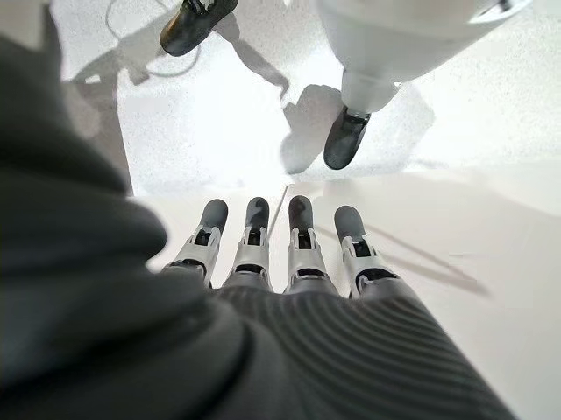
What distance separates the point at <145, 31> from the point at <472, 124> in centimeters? 64
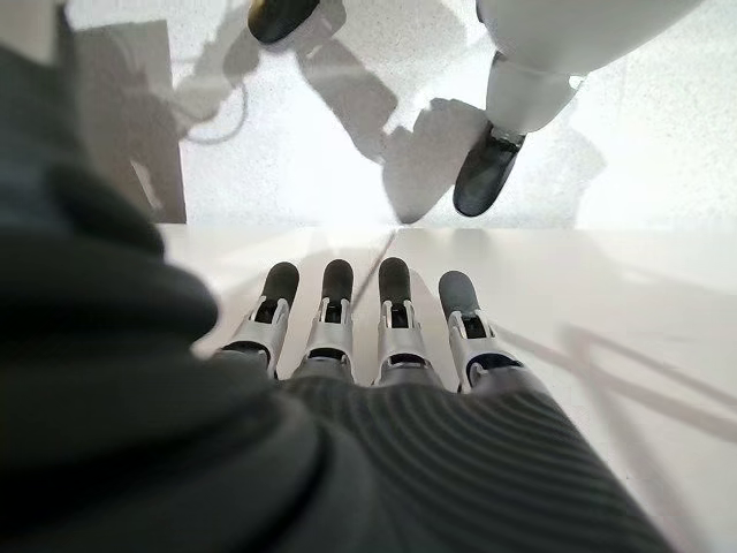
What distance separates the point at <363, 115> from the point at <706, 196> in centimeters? 45
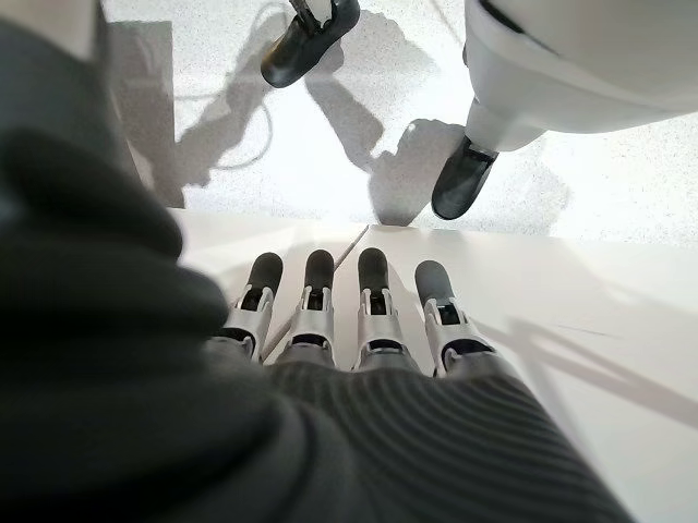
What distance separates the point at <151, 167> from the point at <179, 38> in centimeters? 22
